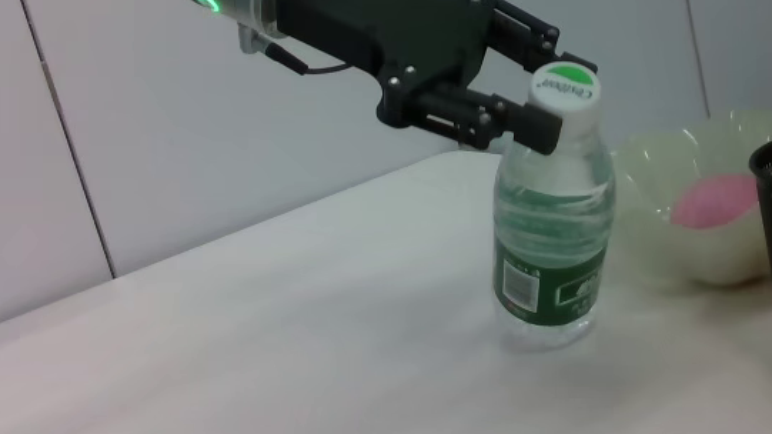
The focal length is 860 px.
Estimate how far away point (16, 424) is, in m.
0.541
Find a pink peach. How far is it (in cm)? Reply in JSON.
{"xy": [715, 197], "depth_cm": 49.0}
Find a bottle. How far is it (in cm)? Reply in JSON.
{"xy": [554, 230], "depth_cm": 41.3}
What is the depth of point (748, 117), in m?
0.636
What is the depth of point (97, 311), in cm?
72.9
